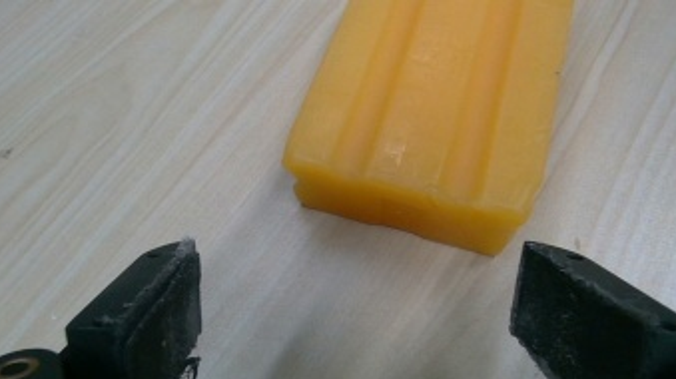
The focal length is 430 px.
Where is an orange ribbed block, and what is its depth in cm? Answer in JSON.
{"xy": [417, 154], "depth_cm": 12.6}
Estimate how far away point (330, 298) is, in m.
0.14
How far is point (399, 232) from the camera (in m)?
0.15
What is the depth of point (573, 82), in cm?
16.0
